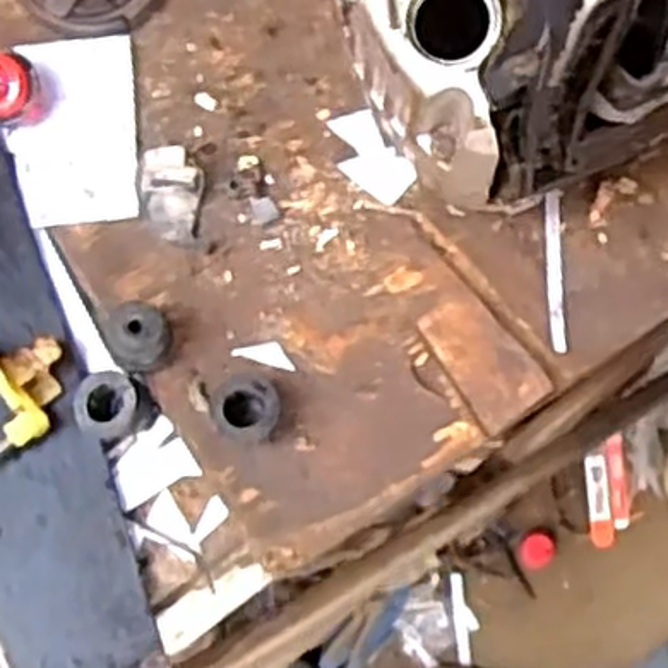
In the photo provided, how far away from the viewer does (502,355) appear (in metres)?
0.43

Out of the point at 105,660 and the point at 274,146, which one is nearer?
the point at 105,660

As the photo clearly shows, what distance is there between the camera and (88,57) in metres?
0.48

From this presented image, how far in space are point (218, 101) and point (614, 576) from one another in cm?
91.5

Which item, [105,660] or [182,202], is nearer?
[105,660]

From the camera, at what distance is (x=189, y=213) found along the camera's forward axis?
0.46m

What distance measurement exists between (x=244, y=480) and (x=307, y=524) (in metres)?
0.03

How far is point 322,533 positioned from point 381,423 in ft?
0.16

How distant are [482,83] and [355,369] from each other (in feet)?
0.46

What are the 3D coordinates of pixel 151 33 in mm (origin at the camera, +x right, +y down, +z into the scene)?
(-78, -129, 490)

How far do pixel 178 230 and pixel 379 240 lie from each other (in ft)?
0.26

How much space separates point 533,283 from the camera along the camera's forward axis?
44.8 centimetres

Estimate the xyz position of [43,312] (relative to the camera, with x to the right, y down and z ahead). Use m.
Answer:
(-0.115, -0.008, 0.452)

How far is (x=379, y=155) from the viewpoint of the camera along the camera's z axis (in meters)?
0.47

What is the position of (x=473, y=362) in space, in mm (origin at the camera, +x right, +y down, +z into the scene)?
(54, 11, 434)

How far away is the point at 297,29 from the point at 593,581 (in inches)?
35.36

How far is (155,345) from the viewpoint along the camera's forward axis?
0.42 m

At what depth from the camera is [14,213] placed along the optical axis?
46.3 centimetres

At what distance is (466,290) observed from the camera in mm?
445

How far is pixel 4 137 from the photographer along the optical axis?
471mm
